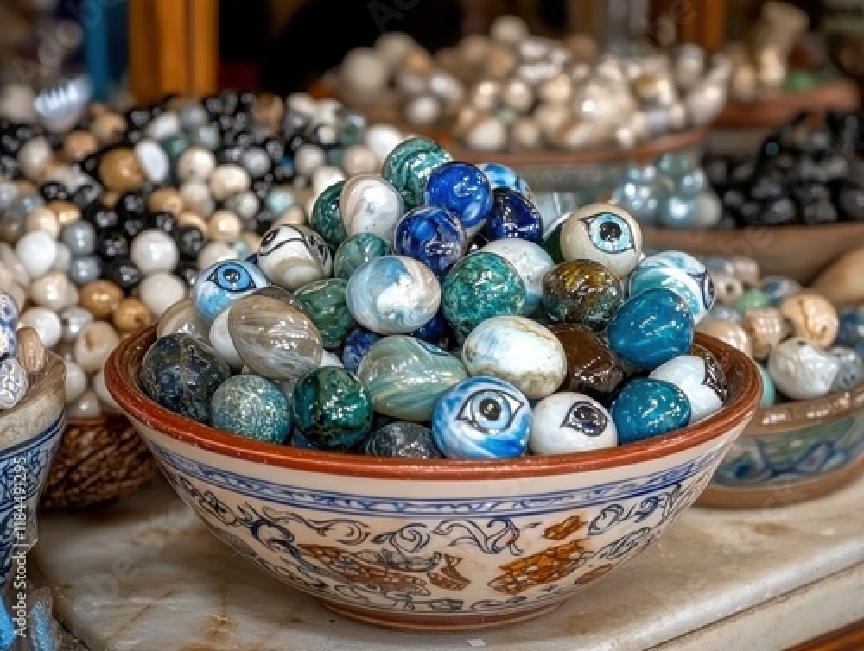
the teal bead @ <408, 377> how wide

0.039 meters

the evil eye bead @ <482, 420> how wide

0.035 meters

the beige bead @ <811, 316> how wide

0.030 meters

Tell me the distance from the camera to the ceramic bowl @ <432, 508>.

0.752 meters

